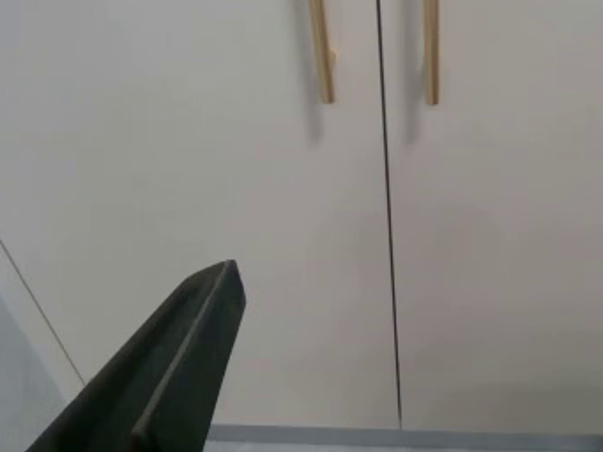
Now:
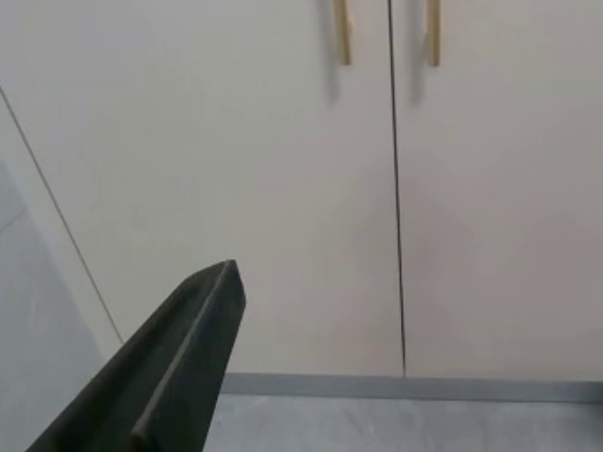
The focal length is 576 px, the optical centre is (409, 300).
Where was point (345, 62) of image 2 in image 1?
[328, 99]
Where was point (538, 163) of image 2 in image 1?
[552, 208]
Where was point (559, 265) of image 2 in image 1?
[574, 316]
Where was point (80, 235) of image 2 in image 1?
[35, 283]
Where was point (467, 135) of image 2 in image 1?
[471, 177]
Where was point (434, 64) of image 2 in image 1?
[432, 101]
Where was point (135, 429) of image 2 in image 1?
on the gripper
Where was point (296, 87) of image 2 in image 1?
[272, 124]
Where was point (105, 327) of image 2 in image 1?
[69, 378]
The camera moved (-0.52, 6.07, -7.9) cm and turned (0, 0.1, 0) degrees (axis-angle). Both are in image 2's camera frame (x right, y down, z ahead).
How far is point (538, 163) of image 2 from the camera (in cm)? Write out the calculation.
Match in image 1: (552, 208)
Lens distortion: small
Without the rotation = (552, 208) rotated by (0, -0.1, 0) degrees = (551, 208)
Disparity in y = 208 - 163 = 45 px
Pixels from centre = 208 - 300 = -92 px
Depth = (focal length * move down - pixels from centre * move ahead) / disparity = (576 * 6.07 - (-92) * (-7.9)) / 45 = (3496.32 - 726.8) / 45 = 2769.52 / 45 = 61.5 cm
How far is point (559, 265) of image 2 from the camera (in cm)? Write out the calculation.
Match in image 1: (574, 316)
Lens distortion: small
Without the rotation = (574, 316) rotated by (0, -0.1, 0) degrees = (573, 316)
Disparity in y = 316 - 265 = 51 px
Pixels from centre = 316 - 300 = 16 px
Depth = (focal length * move down - pixels from centre * move ahead) / disparity = (576 * 6.07 - 16 * (-7.9)) / 51 = (3496.32 - (-126.4)) / 51 = 3622.72 / 51 = 71.0 cm
